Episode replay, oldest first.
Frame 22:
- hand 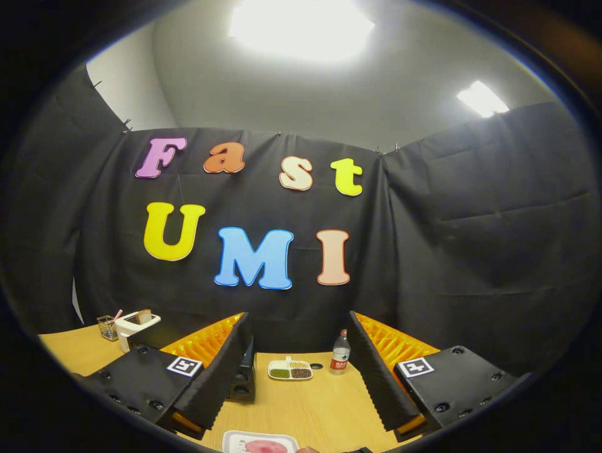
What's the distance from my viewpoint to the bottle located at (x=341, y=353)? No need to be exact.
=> 22 inches.
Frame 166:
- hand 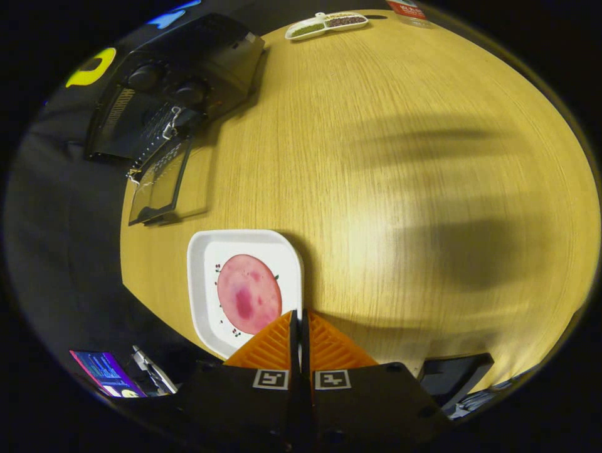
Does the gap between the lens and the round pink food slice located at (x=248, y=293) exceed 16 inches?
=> No.
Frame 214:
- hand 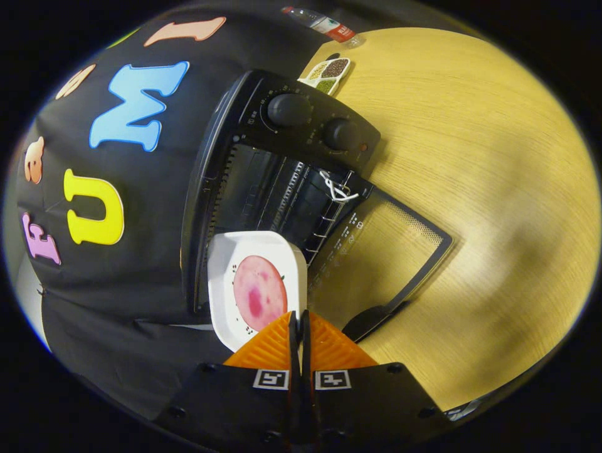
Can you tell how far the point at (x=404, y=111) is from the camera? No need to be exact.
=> 8 inches.
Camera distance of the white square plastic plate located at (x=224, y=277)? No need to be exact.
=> 9 inches.
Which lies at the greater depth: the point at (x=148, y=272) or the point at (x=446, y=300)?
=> The point at (x=148, y=272).
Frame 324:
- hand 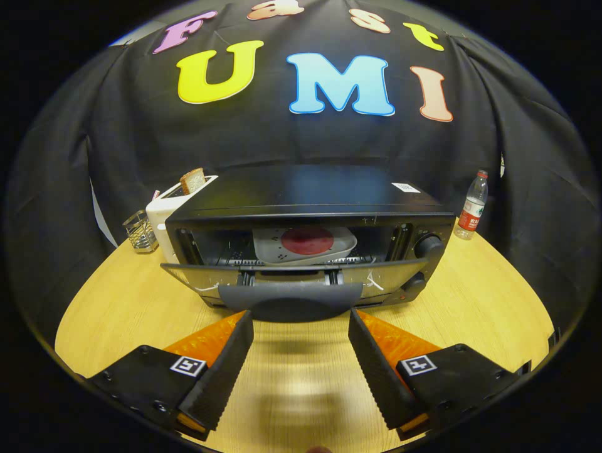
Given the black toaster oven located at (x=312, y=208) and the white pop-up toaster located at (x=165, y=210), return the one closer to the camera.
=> The black toaster oven.
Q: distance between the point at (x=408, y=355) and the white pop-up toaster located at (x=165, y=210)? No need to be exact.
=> 16 inches.
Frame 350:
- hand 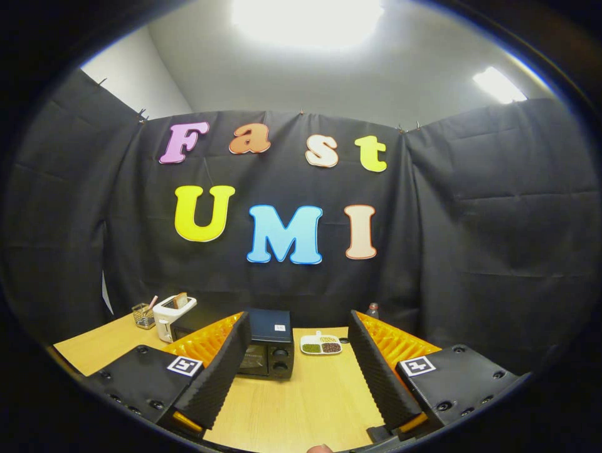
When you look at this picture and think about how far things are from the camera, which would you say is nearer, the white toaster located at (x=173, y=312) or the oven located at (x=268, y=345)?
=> The oven.
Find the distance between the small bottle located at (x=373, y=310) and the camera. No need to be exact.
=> 26 inches.
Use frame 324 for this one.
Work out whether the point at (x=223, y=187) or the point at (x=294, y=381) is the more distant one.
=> The point at (x=223, y=187).
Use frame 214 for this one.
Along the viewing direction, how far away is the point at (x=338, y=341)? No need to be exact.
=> 4 inches.
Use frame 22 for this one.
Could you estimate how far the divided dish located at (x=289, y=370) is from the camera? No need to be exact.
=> 22 inches.
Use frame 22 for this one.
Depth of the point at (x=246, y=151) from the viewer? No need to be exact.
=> 42 inches.
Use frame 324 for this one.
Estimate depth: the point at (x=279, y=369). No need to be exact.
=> 8 inches.
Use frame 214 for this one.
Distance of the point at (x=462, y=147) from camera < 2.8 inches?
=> No.
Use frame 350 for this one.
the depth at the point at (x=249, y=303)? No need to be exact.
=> 36 inches.
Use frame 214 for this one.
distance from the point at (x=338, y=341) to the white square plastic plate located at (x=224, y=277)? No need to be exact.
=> 7 inches.
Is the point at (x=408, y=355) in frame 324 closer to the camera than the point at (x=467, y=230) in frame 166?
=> Yes.
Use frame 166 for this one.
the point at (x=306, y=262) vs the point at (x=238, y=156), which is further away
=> The point at (x=238, y=156).
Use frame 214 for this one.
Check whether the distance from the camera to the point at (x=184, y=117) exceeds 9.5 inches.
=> Yes.
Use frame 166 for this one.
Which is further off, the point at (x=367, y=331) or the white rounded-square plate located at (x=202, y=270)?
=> The white rounded-square plate located at (x=202, y=270).
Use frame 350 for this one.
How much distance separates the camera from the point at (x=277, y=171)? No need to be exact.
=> 40 inches.
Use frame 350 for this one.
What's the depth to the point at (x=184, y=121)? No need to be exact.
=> 39 inches.
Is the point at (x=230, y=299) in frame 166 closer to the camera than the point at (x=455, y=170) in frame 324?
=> Yes.
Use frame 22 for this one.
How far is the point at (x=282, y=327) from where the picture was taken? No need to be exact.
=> 33 inches.
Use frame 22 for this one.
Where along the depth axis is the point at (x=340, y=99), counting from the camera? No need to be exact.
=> 63 inches.
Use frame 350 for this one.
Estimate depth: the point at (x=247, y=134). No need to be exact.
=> 40 inches.
